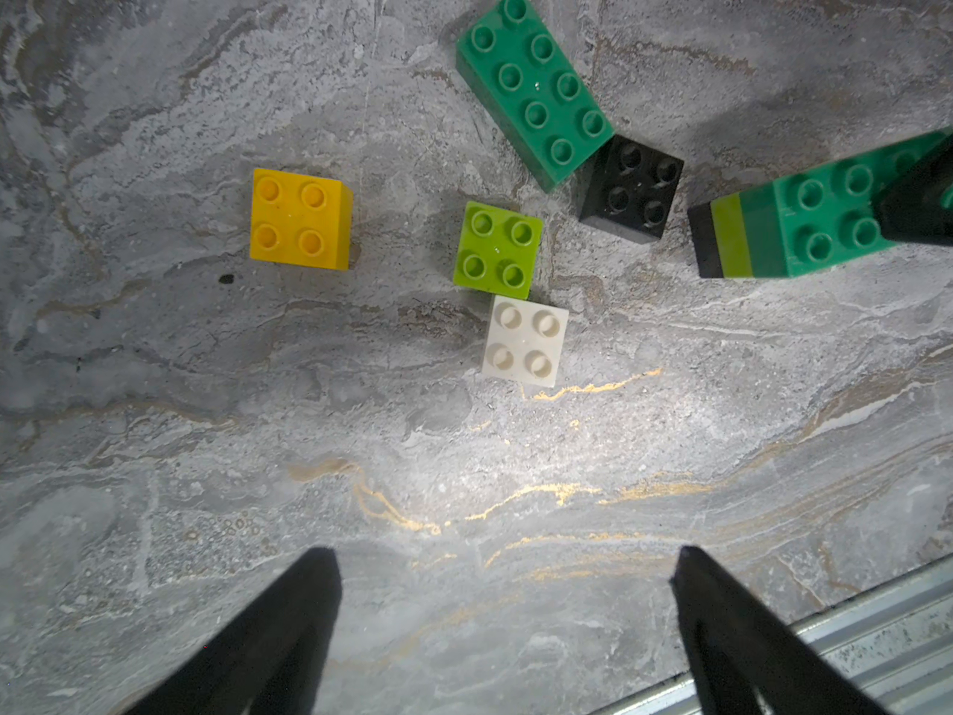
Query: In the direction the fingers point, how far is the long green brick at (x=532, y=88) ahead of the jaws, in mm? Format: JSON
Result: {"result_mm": 122}
